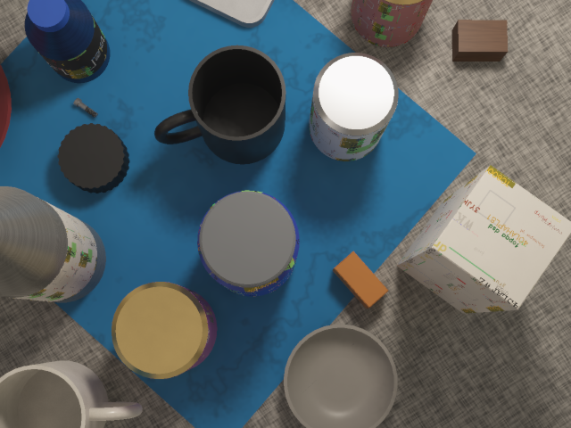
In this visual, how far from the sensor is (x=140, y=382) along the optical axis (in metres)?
0.818

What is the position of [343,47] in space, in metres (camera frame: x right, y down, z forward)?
(0.052, -0.151, 0.853)

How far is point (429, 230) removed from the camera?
29.68 inches

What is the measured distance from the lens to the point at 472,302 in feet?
2.416

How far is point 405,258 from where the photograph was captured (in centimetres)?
79.4

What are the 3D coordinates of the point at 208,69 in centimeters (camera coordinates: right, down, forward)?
(-6.3, -11.7, 76.4)

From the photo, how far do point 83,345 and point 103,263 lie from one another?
7.4 cm

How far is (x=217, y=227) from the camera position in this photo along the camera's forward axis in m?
0.701

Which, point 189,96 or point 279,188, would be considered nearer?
point 189,96

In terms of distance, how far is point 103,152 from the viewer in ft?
2.660

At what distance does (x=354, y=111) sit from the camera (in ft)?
2.369

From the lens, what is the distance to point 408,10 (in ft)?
2.466

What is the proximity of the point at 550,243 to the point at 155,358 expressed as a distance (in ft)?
0.988

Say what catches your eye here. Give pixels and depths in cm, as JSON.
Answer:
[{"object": "block", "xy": [479, 40], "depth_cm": 82.5}, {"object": "mug", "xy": [57, 399], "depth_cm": 81.2}]

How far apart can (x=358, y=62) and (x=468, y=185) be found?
0.423 feet

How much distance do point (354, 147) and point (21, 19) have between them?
1.092ft

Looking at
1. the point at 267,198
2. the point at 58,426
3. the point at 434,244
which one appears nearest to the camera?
the point at 434,244

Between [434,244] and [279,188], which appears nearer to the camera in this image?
[434,244]
